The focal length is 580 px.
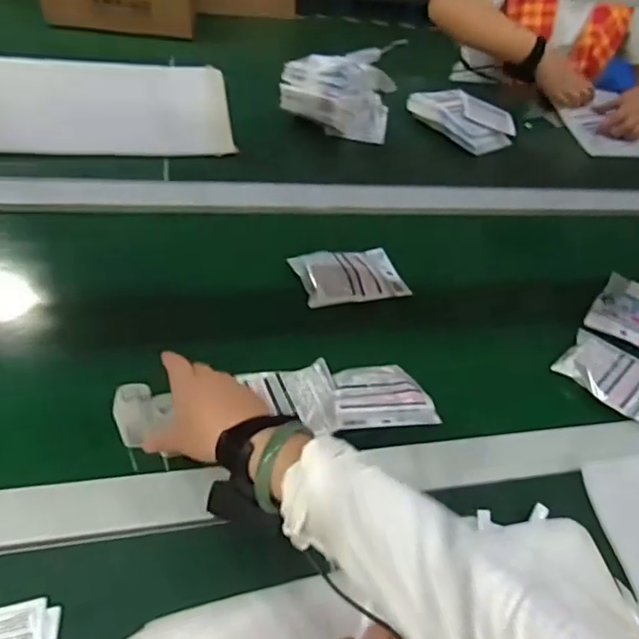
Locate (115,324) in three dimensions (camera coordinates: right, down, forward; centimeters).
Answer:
(-27.3, 0.8, 84.0)

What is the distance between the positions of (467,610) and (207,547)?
36.0 cm

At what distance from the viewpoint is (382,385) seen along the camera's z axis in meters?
0.575

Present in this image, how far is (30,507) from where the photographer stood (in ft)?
1.830

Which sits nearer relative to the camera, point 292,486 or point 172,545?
point 292,486

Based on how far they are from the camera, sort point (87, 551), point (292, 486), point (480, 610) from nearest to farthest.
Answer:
1. point (480, 610)
2. point (292, 486)
3. point (87, 551)

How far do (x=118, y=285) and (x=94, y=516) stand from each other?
0.363 meters

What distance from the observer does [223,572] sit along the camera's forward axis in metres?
0.590

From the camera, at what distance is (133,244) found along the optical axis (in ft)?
2.777

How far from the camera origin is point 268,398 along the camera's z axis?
59.6 cm

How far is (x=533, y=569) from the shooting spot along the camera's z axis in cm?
47.3

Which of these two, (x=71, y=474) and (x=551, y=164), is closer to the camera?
(x=71, y=474)

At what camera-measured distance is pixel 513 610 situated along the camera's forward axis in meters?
0.292

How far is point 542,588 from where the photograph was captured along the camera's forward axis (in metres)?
0.464

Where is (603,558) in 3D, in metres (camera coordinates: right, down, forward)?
(0.256, 0.215, 0.476)

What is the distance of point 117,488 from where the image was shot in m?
0.584

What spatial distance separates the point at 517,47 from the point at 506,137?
0.780 ft

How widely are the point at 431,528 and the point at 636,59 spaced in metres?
1.291

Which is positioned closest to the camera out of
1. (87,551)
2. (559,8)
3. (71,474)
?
(87,551)

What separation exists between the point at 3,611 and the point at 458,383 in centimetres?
47.4

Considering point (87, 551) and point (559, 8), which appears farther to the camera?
point (559, 8)

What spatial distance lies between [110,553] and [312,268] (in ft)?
1.230

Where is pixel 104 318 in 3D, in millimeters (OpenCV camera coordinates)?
(-286, 0, 837)
